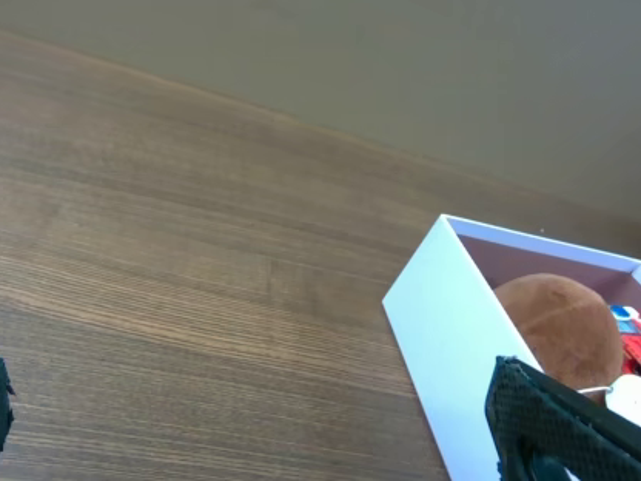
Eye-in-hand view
Tell me the sideways offset of the brown plush @ (560, 312) relative to the end effector. Use millimetres. Tell me briefly. 197 mm right, more or less.
how far ahead of the gripper tips is the brown plush @ (560, 312) along its axis
Use millimetres. Tell me briefly. 183 mm along the approach axis.
